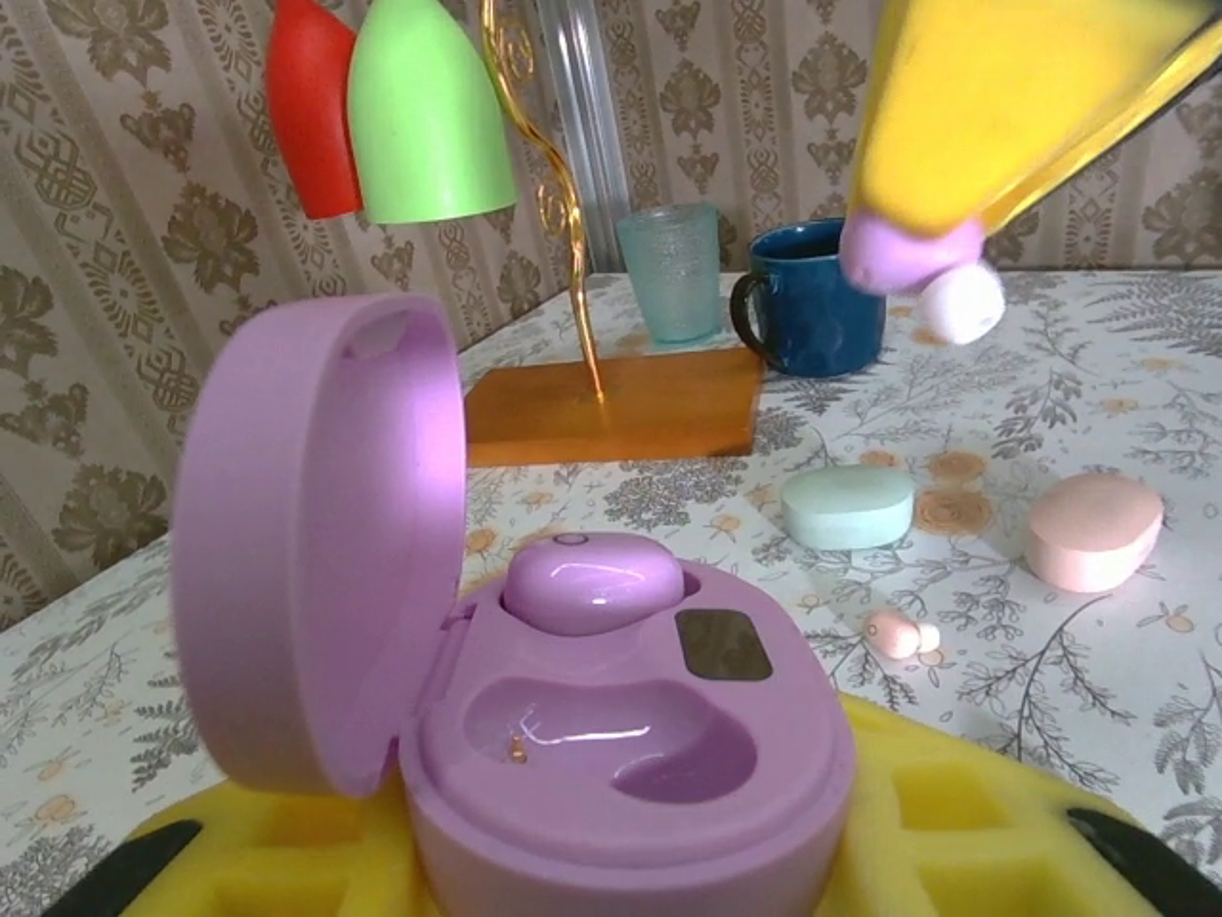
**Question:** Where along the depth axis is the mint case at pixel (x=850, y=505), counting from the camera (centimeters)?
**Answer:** That's 33.1 cm.

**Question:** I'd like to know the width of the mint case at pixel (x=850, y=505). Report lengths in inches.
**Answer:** It's about 2.2 in across.

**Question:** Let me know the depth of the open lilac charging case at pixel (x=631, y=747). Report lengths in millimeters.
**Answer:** I'd estimate 65 mm.

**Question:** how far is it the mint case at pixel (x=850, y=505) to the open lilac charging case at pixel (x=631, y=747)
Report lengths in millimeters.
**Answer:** Estimated: 285 mm.

